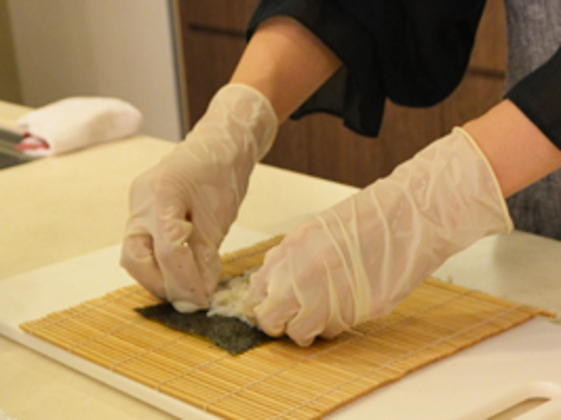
- the white latex glove located at <378, 243> distance to camera: 1.109 m.
- the bamboo sushi rolling mat z-depth: 1.101 m.
- point <283, 79> distance from viewpoint: 1.313 m.
